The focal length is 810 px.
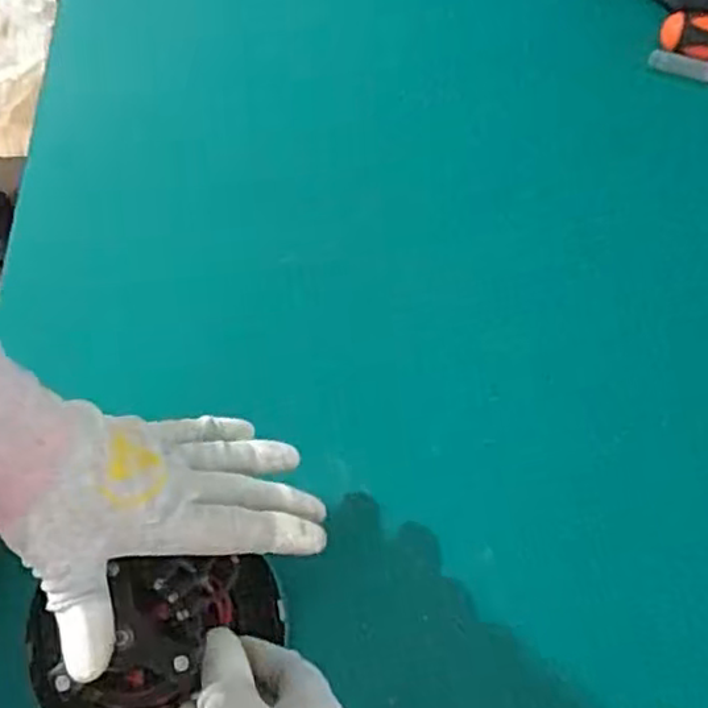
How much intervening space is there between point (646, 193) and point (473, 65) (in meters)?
0.188

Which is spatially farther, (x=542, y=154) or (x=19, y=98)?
(x=19, y=98)

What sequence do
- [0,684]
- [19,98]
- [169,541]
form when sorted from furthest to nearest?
[19,98] > [0,684] > [169,541]

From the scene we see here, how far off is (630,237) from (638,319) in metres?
0.062

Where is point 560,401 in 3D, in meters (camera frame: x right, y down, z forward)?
(0.166, 0.039, 0.655)

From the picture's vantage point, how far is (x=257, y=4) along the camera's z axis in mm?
778

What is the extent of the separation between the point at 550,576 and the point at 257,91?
53.8cm

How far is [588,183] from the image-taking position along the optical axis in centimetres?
62.8

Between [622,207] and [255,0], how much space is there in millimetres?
399

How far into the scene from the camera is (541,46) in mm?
600

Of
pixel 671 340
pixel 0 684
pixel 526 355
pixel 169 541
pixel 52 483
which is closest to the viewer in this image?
pixel 52 483

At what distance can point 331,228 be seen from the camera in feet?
2.749

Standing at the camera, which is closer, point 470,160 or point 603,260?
point 603,260

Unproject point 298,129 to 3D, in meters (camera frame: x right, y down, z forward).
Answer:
(-0.056, -0.225, 0.837)

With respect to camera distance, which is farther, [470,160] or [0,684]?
[470,160]

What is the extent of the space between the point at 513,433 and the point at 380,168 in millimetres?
299

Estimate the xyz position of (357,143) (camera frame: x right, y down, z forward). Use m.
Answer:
(0.004, -0.208, 0.821)

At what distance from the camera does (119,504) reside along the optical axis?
314 millimetres

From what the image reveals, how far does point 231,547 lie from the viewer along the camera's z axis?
0.342 meters

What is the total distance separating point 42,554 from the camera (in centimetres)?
31.1

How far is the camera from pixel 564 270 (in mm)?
660

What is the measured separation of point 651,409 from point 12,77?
852mm

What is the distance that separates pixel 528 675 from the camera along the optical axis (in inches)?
23.03
